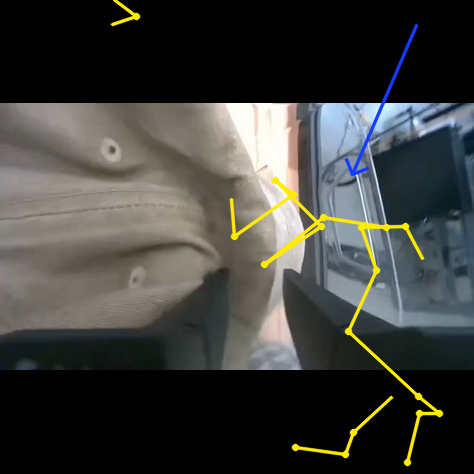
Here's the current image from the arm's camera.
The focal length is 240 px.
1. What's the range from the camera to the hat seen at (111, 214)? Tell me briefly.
About 3.8 inches from the camera.
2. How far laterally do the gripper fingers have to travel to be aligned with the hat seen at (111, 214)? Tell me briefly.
Estimate: 2.4 inches to the left.
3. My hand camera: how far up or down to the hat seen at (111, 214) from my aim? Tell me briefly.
Go 1.2 inches up.
